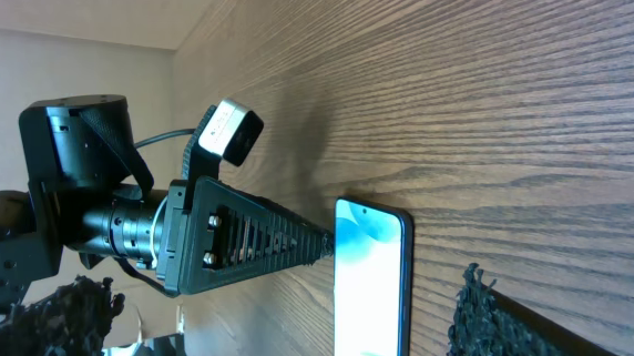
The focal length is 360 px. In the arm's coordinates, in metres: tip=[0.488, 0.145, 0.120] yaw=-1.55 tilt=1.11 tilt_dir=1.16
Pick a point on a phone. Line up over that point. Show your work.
Phone: at (371, 291)
Going straight down, the gripper lands at: (545, 240)
Error right in the picture ≈ -0.105 m
Error up in the picture ≈ -0.058 m
Picture right, in the arm's axes = (cos(yaw), sin(yaw)) = (cos(-1.55), sin(-1.55)) = (0.021, -1.000)
Picture up, in the arm's axes = (-sin(yaw), cos(yaw)) = (1.000, 0.021)
Move = error right × picture right + error up × picture up = -0.105 × (0.021, -1.000) + (-0.058) × (1.000, 0.021) = (-0.060, 0.104) m
New position = tip + move = (0.488, 0.145) + (-0.060, 0.104) = (0.428, 0.249) m
Distance to move = √((-0.060)² + 0.104²) = 0.120 m
Lined up before moving (within 0.02 m)? 0.120 ≥ 0.02, so no
